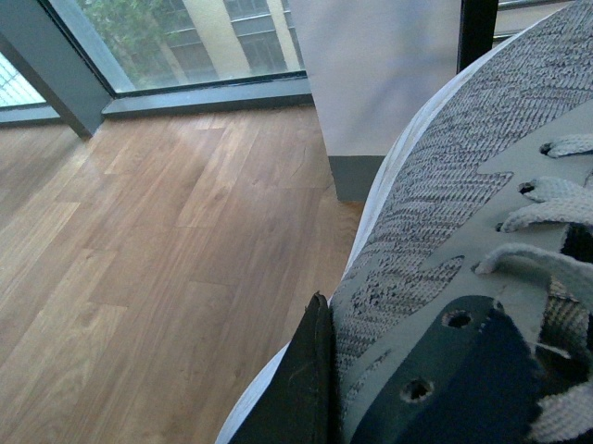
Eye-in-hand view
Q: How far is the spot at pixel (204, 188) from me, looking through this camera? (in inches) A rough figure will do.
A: 37
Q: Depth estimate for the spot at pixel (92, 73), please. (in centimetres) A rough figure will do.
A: 121
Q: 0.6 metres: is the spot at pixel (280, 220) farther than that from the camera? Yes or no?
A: Yes.
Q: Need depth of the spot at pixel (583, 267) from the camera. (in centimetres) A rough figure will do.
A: 7
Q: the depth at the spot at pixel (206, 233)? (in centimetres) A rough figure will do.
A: 82
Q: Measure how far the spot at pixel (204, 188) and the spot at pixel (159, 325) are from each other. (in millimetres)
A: 365
